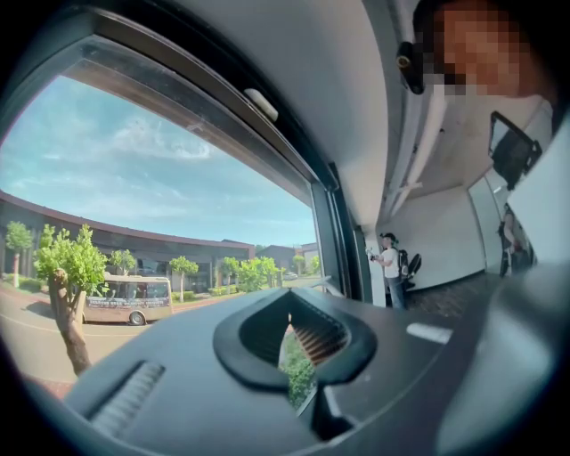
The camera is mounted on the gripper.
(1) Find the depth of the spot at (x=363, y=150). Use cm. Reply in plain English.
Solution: Relative to the camera, the spot at (x=363, y=150) sits at a depth of 45.6 cm.
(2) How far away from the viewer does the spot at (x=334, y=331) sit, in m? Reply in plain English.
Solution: The depth of the spot at (x=334, y=331) is 0.061 m.
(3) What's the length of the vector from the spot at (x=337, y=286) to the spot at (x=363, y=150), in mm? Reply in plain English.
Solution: Going straight from the spot at (x=337, y=286) to the spot at (x=363, y=150) covers 544 mm.
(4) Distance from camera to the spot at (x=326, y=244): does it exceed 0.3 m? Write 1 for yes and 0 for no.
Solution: 1
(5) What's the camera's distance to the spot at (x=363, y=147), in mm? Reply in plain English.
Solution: Looking through the camera, the spot at (x=363, y=147) is about 442 mm away.
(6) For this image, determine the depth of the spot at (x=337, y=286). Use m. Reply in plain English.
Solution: The estimated depth of the spot at (x=337, y=286) from the camera is 0.457 m.
